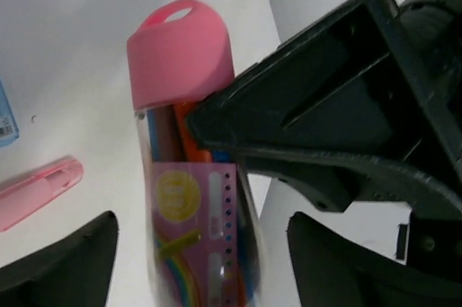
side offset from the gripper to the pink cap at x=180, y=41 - left by 7 millimeters
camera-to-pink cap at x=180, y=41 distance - 124 millimeters
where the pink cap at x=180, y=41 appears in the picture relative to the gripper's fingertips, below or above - above
